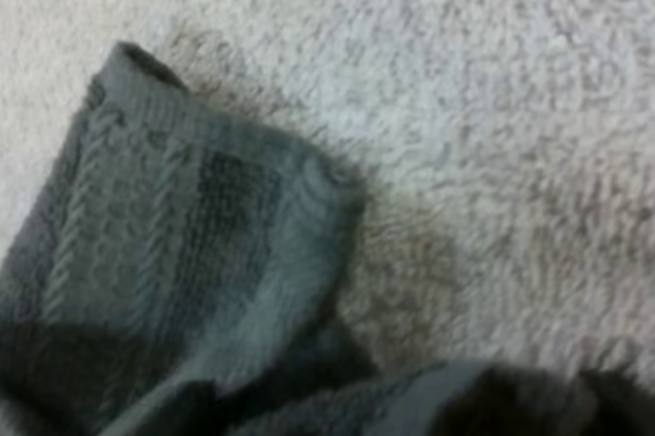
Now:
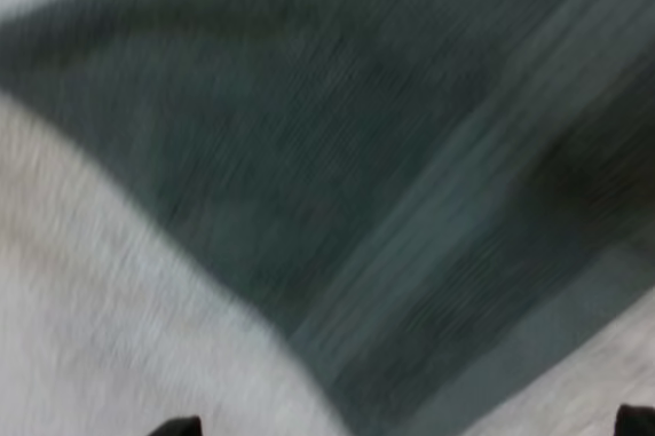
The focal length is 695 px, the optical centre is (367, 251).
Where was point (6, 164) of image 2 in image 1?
out of view
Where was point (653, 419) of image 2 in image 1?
on the gripper
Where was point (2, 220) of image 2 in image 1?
out of view
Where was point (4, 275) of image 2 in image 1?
out of view
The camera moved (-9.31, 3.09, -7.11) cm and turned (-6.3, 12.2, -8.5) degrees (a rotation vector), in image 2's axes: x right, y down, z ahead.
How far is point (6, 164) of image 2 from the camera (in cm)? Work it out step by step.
Match in image 1: out of view, so can't triangulate
Estimated depth: about 33.1 cm
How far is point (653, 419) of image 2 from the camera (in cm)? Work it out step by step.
Match in image 1: it moves with the camera, so can't triangulate
Estimated depth: about 14.2 cm
